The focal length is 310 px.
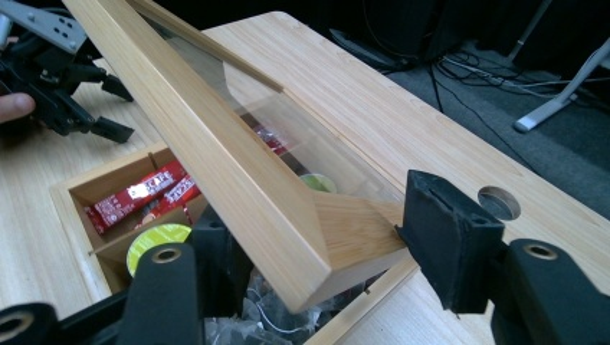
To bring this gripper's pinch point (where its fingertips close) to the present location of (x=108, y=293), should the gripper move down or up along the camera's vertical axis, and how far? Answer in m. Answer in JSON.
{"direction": "down", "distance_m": 0.070}

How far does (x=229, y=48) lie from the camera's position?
537 millimetres

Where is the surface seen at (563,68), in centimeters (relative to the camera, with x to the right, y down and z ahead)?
(145.2, -59.0, 173.4)

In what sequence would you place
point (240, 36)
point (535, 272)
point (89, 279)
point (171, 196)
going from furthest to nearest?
point (240, 36) → point (171, 196) → point (89, 279) → point (535, 272)

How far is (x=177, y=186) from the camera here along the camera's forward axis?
0.927ft

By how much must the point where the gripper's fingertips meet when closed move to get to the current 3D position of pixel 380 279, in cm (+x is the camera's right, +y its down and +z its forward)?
(4.7, 6.9, 11.3)

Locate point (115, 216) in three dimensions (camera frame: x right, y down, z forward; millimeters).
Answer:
(-164, 37, 271)

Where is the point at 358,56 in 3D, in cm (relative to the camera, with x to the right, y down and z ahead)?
(30.0, -63.7, 169.7)

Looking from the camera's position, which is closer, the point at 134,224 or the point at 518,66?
the point at 134,224

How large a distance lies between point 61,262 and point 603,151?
198.6 cm

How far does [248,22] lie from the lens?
1.974 feet

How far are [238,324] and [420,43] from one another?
1701mm

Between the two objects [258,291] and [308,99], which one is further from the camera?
[308,99]

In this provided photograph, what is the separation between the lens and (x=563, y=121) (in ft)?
5.09

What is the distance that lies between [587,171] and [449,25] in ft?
3.05

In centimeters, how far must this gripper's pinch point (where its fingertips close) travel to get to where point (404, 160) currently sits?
31.6

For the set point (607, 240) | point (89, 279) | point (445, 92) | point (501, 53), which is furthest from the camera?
point (501, 53)

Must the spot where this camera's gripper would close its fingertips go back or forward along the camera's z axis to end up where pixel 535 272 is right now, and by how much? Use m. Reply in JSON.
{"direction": "back", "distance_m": 0.053}

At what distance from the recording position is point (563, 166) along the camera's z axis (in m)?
1.35

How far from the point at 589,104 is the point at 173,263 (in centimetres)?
224.2

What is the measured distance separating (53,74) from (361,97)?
0.38 metres

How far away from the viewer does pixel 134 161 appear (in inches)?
10.85

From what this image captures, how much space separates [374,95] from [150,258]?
46.4cm

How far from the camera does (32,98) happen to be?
314 mm

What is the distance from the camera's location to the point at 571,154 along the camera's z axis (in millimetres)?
1405

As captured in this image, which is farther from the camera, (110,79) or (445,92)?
(445,92)

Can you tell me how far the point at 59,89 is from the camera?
0.33m
